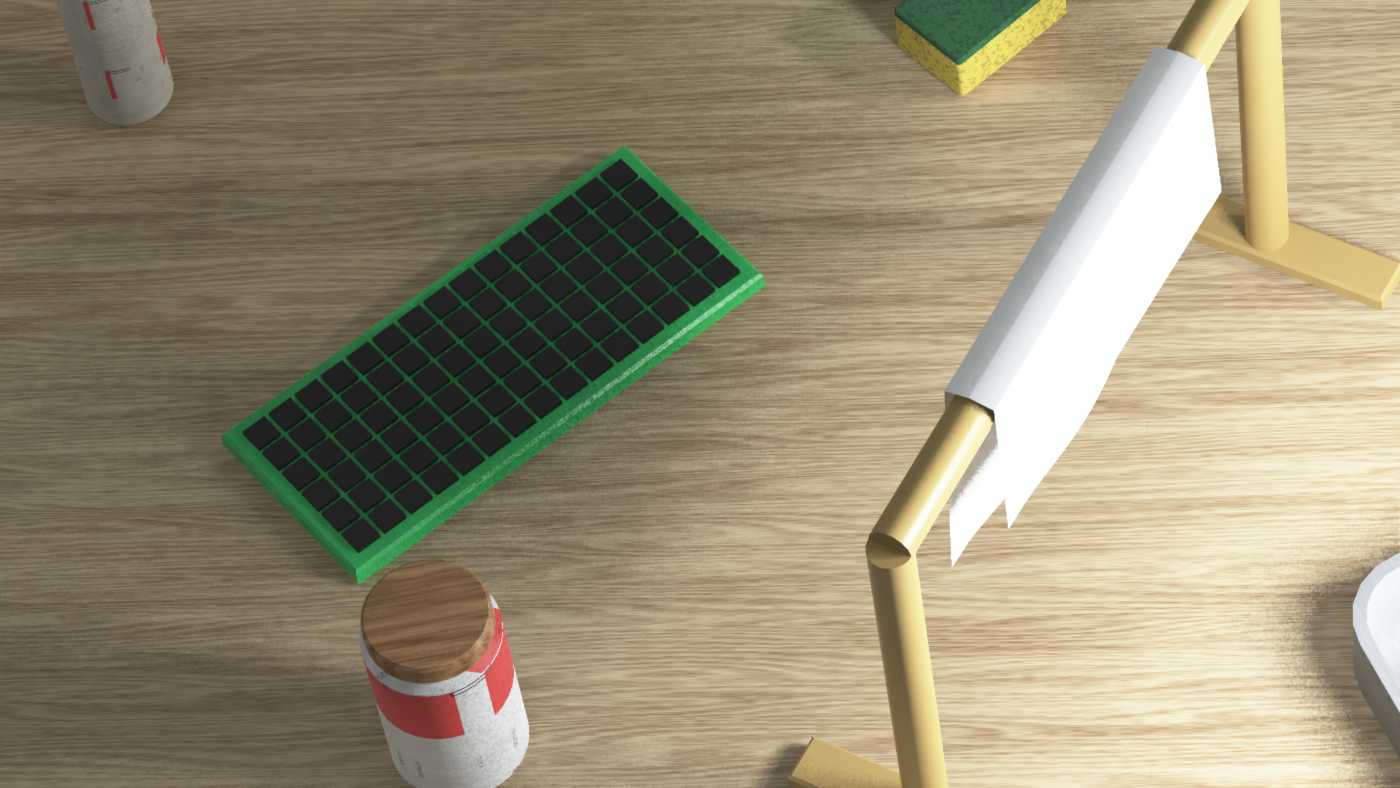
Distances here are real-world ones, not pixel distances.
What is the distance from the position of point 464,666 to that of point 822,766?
0.217m

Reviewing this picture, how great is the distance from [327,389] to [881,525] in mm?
525

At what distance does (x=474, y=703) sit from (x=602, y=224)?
1.255 feet

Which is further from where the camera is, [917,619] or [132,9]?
[132,9]

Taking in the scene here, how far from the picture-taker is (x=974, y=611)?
3.308m

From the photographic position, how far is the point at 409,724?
3.209 meters

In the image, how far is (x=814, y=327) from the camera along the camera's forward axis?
11.244ft

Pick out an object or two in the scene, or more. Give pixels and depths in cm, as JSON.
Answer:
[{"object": "keyboard", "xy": [492, 363], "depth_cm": 341.6}]

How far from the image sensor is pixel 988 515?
10.511 ft

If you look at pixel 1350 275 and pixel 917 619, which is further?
pixel 1350 275

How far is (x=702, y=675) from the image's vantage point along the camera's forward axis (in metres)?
3.303

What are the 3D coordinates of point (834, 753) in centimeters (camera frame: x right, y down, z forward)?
(7.4, 19.8, 325.2)

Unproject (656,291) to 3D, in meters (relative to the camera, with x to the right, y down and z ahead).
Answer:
(-0.025, -0.059, 3.432)

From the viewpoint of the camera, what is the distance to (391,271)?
348.1cm

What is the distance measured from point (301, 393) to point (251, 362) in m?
0.052

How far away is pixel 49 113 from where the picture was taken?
357.4 cm

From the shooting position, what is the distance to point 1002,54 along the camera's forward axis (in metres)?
3.509
